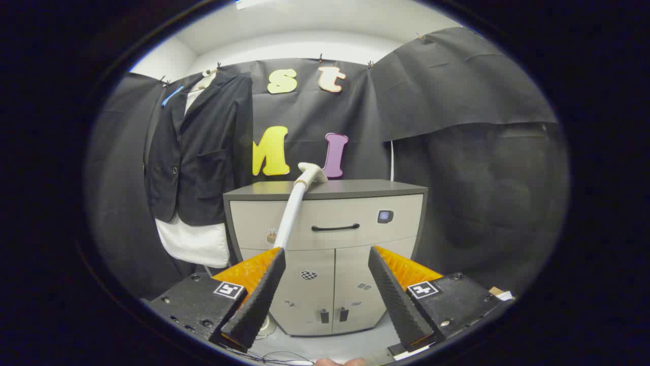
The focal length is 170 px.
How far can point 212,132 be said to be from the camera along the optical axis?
1.235 feet

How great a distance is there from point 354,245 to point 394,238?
0.380 feet

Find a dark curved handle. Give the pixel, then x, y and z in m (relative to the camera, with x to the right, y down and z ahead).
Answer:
[335,227], at (0.014, 0.099, 0.373)

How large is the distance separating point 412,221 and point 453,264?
548 millimetres

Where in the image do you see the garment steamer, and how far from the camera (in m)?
[296,198], 0.304 m

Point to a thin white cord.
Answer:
(392,160)

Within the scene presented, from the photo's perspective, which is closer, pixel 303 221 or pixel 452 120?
pixel 303 221

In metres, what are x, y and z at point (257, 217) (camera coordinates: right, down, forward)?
(-0.157, 0.071, 0.338)

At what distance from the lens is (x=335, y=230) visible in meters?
0.374

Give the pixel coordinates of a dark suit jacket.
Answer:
(200, 147)

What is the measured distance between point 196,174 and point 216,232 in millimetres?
198

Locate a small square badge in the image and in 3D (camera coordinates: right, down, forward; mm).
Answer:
[384, 216], at (137, 75, 390)

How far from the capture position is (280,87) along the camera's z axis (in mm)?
825

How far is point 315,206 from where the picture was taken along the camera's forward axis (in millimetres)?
356

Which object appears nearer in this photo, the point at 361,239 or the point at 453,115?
the point at 361,239

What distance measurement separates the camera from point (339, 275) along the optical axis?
402mm

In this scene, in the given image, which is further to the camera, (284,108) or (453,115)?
(284,108)

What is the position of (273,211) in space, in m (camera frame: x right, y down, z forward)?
(-0.118, 0.054, 0.341)

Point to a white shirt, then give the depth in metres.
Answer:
(193, 243), 0.351 metres

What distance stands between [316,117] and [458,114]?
0.776 metres

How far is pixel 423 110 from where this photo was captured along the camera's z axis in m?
0.620

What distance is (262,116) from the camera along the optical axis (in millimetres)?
829

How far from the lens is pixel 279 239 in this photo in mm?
252
